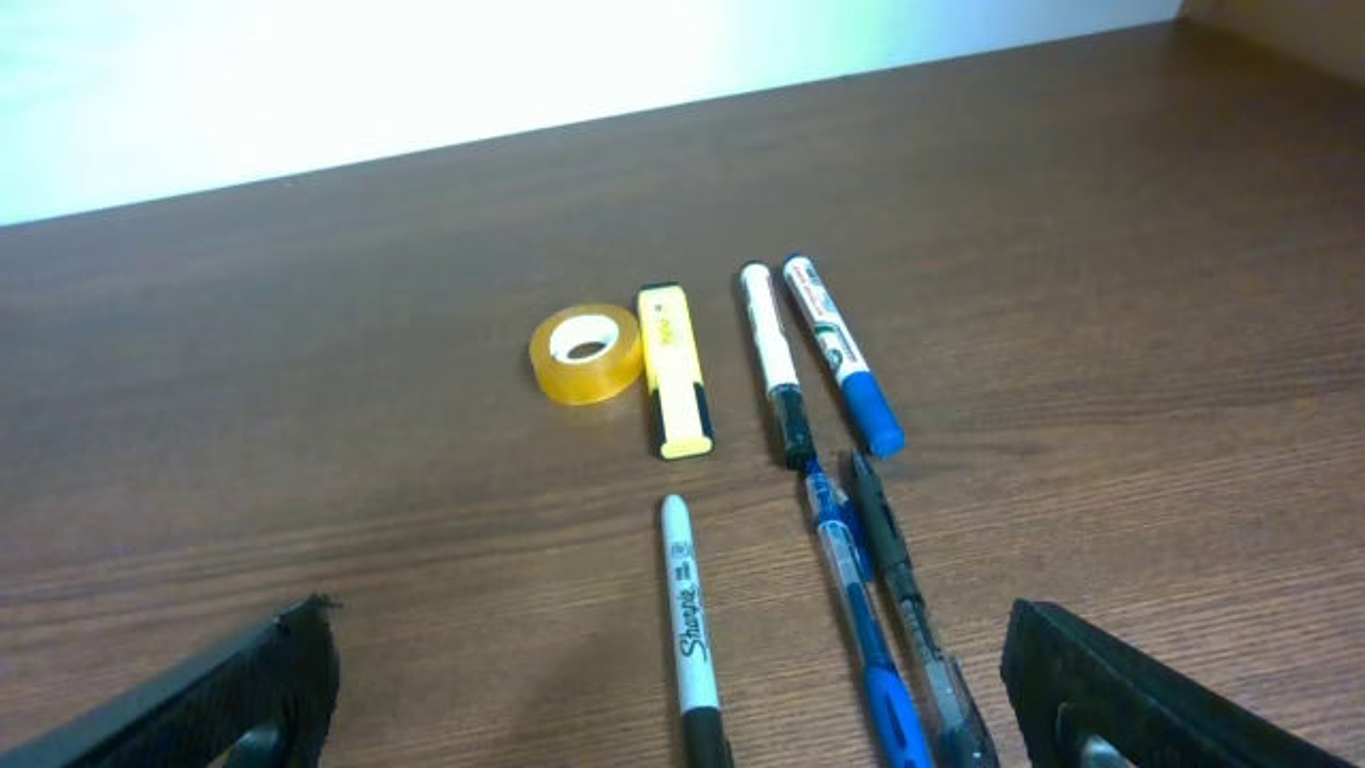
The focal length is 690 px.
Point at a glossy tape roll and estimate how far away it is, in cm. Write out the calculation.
Position in the image: (585, 340)
Edges: (533, 367), (639, 340)
Size in the image = √((639 − 533)² + (367 − 340)²) = 109 px
Real size ≈ 5.3 cm
Depth = focal length × real size ÷ size in the image = 690 × 5.3 ÷ 109 = 33.6 cm
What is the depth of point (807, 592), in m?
0.25
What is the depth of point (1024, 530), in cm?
25.7
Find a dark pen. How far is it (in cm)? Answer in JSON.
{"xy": [941, 664], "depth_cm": 22.1}
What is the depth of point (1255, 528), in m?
0.25
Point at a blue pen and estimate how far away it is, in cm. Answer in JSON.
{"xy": [898, 726], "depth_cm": 20.5}
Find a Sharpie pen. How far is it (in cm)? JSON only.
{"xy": [698, 696], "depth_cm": 21.7}
